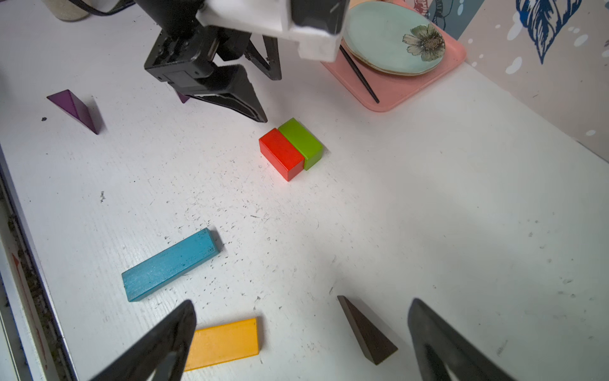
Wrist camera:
Prompt: How much do the fingers need to go left or right to get in line with the green brick @ x=299, y=137? (Unit: cm)
Response: left: 0.7 cm

Prompt: Sideways and up-down adjustment to point the claw at the yellow bar @ x=225, y=343?
[a] right: 7.5 cm, down: 12.4 cm
[b] left: 7.5 cm, down: 12.4 cm
[c] left: 7.5 cm, up: 12.4 cm
[d] right: 7.5 cm, up: 12.4 cm
Response: [b] left: 7.5 cm, down: 12.4 cm

Prompt: Camera-to-green brick @ x=299, y=137 range?
[a] 28.4 cm
[b] 60.6 cm
[c] 13.3 cm
Response: [a] 28.4 cm

Prompt: The red wooden brick @ x=278, y=150, left of the hand or right of it?
[a] right
[b] left
Response: [b] left

Prompt: Along the gripper's pointing direction, how far is the fingertip plane from the yellow bar @ x=225, y=343?
[a] 3.8 cm
[b] 5.6 cm
[c] 8.5 cm
[d] 2.5 cm
Response: [b] 5.6 cm

